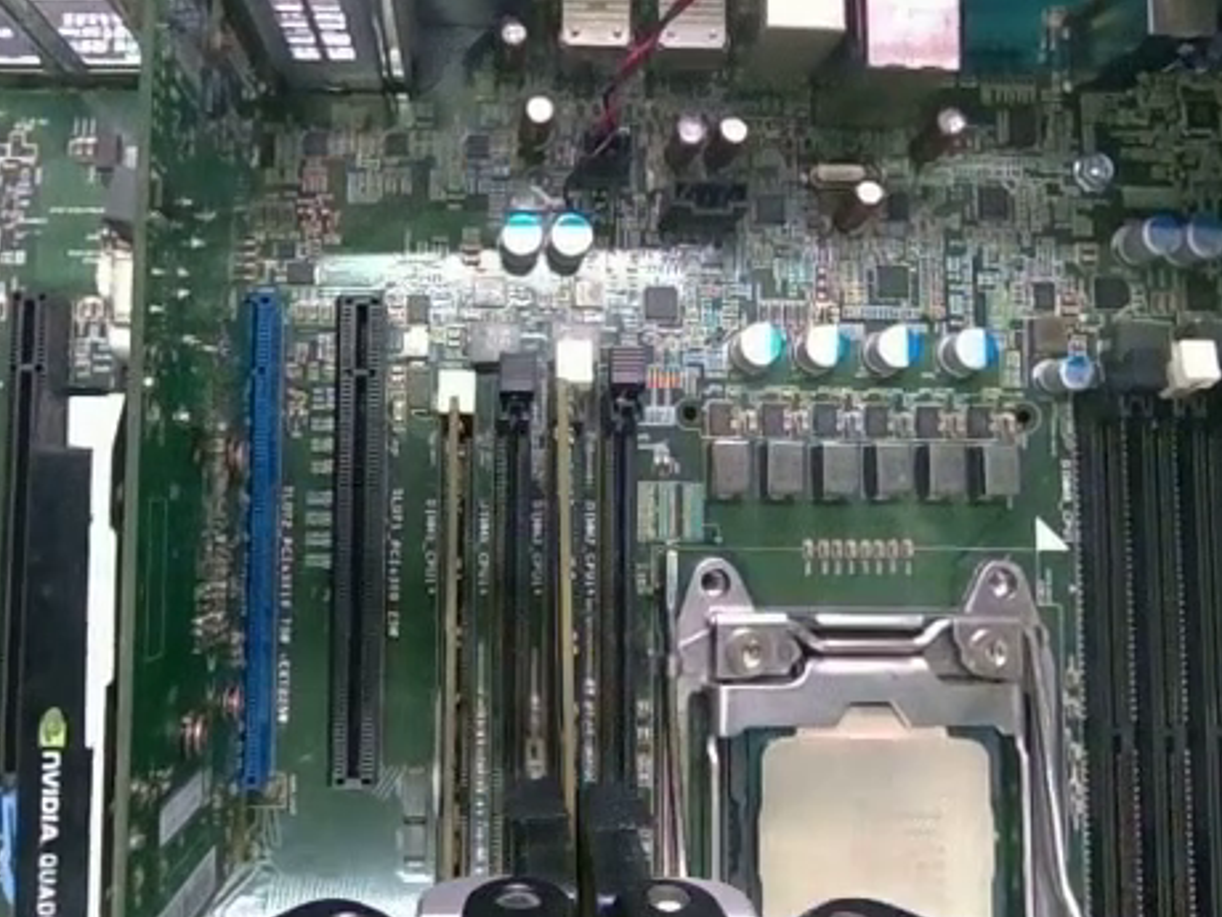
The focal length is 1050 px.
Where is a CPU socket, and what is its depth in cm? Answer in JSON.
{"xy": [870, 782], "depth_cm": 19.2}
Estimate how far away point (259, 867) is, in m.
0.195
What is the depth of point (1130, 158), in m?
0.211
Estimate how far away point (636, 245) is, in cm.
20.7
